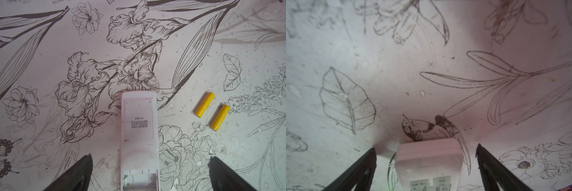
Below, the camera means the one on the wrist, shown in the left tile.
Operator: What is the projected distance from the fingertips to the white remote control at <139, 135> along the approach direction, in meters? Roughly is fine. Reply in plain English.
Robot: Approximately 0.07 m.
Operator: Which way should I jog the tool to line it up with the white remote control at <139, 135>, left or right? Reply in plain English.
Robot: It's left for the white remote control at <139, 135>.
